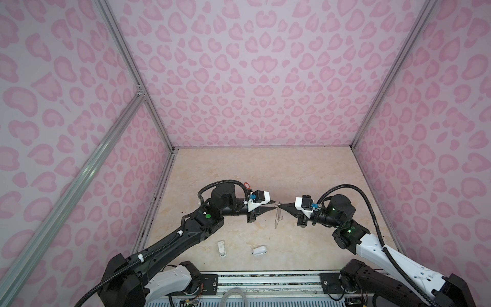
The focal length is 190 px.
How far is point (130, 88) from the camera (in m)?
0.872
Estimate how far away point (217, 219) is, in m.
0.566
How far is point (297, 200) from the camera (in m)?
0.581
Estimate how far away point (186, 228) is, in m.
0.521
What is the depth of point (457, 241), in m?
0.659
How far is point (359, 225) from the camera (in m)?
0.590
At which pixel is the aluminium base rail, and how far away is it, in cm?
(207, 288), 73.7 cm
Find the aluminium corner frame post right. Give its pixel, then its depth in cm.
(429, 4), 69.2 cm
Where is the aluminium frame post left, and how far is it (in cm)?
(116, 29), 74.0 cm
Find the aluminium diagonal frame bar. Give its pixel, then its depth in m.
(88, 164), 0.637 m
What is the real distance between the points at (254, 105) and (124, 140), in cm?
64.2
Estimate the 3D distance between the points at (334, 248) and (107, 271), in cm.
81.3
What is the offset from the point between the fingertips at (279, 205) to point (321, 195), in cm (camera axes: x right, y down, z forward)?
10.8, -5.4, -11.9
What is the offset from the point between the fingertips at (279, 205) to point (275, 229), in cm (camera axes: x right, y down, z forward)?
1.2, 15.8, 20.9
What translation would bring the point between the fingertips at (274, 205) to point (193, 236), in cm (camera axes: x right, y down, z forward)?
-23.6, 4.8, -16.4
